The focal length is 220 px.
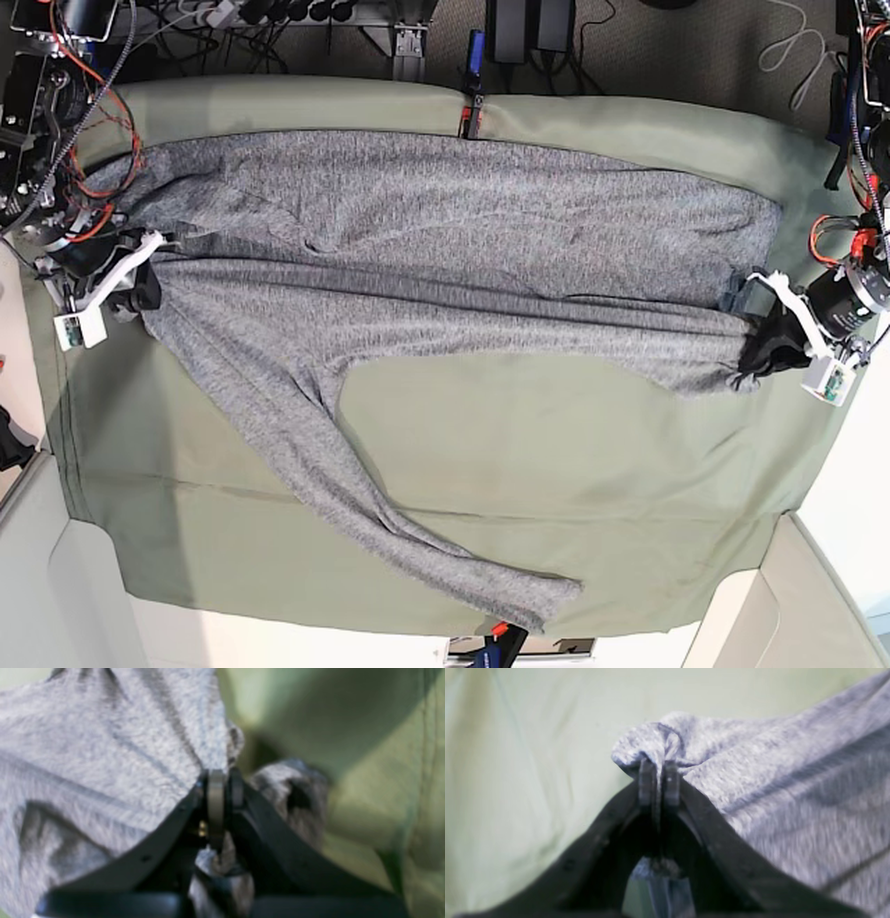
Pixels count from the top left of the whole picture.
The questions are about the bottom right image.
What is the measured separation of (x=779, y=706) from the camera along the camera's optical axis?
22.1cm

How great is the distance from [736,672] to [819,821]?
0.562 ft

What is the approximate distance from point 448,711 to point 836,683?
1.380 ft

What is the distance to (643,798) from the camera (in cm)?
8.9

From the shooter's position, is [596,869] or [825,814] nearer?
[596,869]

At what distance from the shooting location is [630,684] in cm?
24.3

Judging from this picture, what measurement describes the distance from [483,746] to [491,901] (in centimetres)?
15.6

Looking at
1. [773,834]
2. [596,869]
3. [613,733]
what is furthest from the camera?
[613,733]

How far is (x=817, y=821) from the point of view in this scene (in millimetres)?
166

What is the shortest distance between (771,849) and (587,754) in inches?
7.20

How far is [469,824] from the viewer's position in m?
0.207

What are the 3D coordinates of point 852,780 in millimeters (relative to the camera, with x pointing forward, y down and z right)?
(173, -10, 142)

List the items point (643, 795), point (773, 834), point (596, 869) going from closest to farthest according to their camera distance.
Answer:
point (596, 869), point (643, 795), point (773, 834)

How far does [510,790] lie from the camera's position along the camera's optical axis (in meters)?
0.213

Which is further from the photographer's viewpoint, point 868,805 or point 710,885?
point 868,805

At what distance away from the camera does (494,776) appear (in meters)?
0.219

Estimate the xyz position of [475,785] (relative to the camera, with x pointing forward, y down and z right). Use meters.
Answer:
(0.217, -0.008, -0.194)

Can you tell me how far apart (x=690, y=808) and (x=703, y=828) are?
0.47 inches

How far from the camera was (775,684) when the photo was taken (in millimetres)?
230

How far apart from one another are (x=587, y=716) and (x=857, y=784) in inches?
9.83

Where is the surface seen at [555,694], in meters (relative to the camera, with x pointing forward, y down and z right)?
(0.245, -0.112, -0.126)

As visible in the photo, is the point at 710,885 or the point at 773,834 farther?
the point at 773,834

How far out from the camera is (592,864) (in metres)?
0.062
